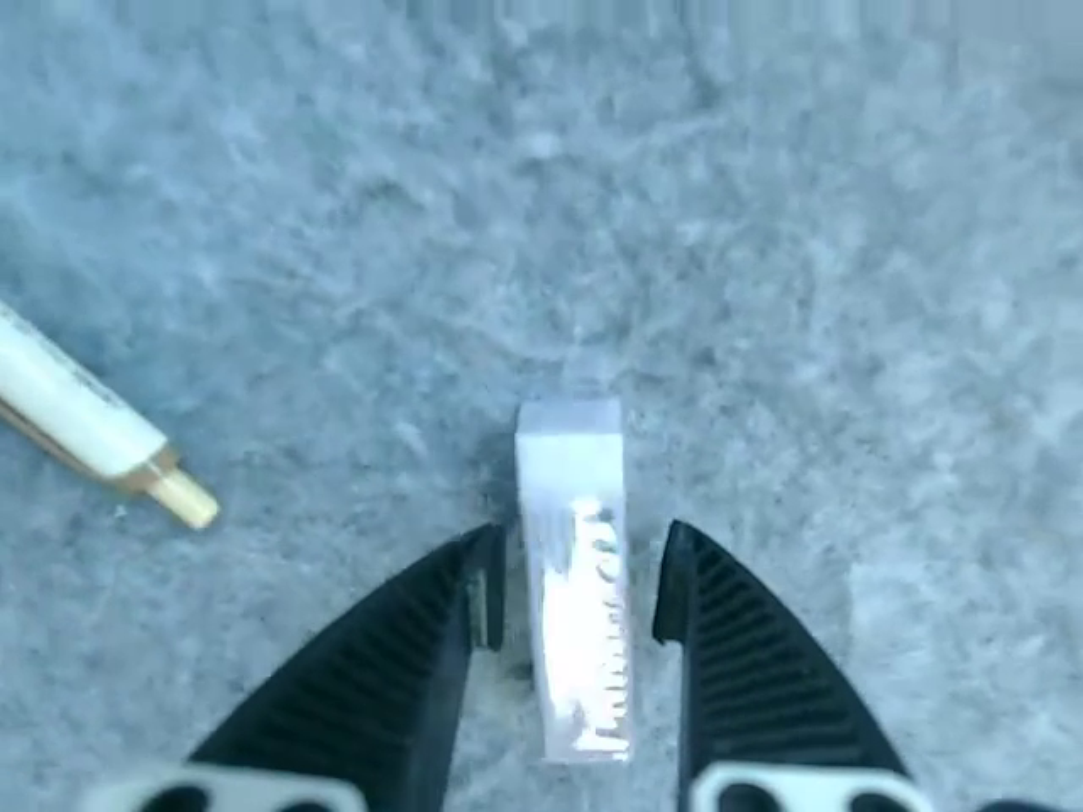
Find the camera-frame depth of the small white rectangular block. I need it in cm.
12.2 cm
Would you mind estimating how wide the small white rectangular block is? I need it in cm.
1.5 cm
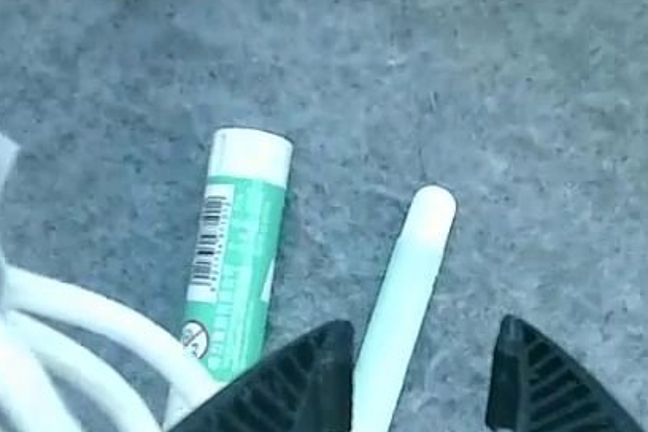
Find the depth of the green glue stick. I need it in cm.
16.8 cm
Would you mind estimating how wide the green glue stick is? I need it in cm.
1.9 cm
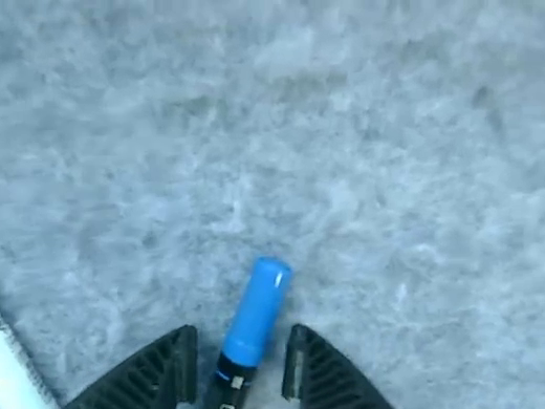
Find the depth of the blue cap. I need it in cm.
11.2 cm
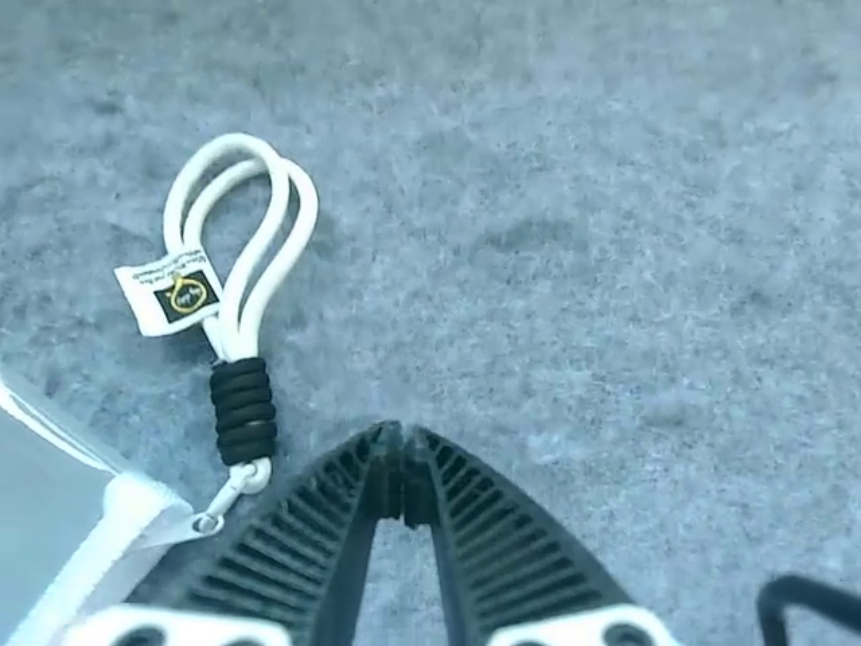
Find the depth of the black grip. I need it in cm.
18.0 cm
